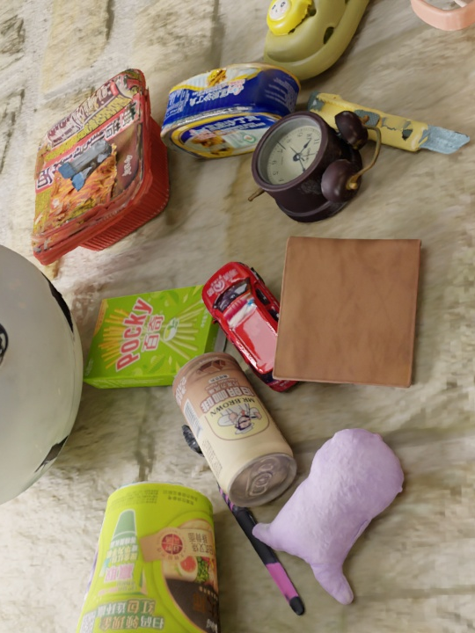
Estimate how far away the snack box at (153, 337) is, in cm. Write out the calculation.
Edge pixels: (85, 366), (224, 346)
Physical size ≈ 12.8 cm
Apparent size = √((224 − 85)² + (366 − 346)²) = 140 px
Focal length ≈ 810 px
Depth = focal length × physical size ÷ apparent size = 810 × 12.8 ÷ 140 = 74.1 cm
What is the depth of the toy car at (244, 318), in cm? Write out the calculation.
Edge pixels: (217, 270), (296, 382)
Physical size ≈ 10.9 cm
Apparent size = √((296 − 217)² + (382 − 270)²) = 137 px
Depth = focal length × physical size ÷ apparent size = 810 × 10.9 ÷ 137 = 64.4 cm
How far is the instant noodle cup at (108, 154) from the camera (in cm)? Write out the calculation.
Edge pixels: (108, 79), (106, 247)
Physical size ≈ 17.5 cm
Apparent size = √((108 − 106)² + (247 − 79)²) = 168 px
Depth = focal length × physical size ÷ apparent size = 810 × 17.5 ÷ 168 = 84.4 cm
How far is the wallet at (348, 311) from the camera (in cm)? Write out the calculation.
Edge pixels: (347, 239), (347, 383)
Physical size ≈ 10.6 cm
Apparent size = 383 − 239 = 144 px
Depth = focal length × physical size ÷ apparent size = 810 × 10.6 ÷ 144 = 59.6 cm
